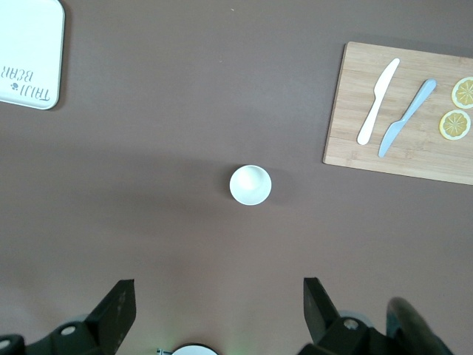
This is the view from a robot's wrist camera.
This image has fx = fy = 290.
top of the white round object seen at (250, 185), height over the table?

Its top is 83 mm up.

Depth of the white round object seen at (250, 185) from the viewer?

Maybe 534 mm.

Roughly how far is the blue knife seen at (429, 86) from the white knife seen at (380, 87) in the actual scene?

Just about 92 mm.

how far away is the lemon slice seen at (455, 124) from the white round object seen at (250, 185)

It comes to 429 mm.

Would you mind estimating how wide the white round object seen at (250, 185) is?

Maybe 76 mm.

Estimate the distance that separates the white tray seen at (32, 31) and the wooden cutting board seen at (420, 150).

Somewhere around 820 mm.

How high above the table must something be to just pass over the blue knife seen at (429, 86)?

Its top is 16 mm up.

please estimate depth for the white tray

Roughly 570 mm.

